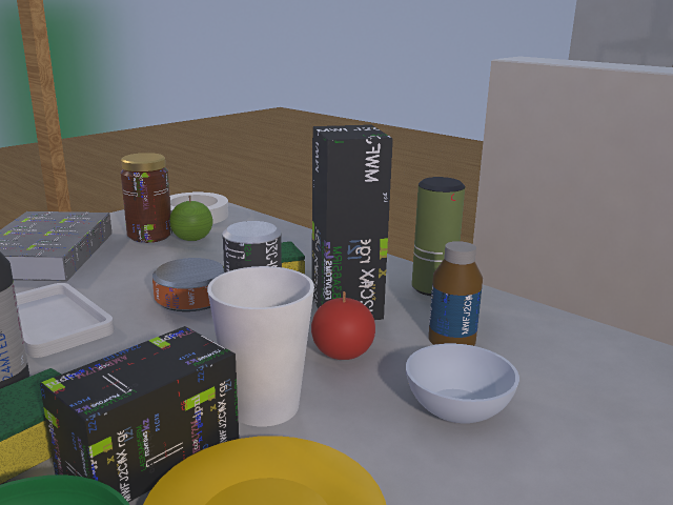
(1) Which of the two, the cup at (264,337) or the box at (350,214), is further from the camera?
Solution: the box
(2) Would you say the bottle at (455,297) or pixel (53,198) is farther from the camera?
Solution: pixel (53,198)
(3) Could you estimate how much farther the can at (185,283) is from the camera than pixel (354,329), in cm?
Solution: 11.0 centimeters
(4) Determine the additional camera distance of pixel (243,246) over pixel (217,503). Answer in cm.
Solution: 12.7 centimeters
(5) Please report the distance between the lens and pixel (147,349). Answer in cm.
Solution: 50.7 centimeters
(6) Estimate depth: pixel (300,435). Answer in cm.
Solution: 54.4 centimeters
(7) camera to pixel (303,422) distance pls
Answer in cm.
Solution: 56.0 centimeters
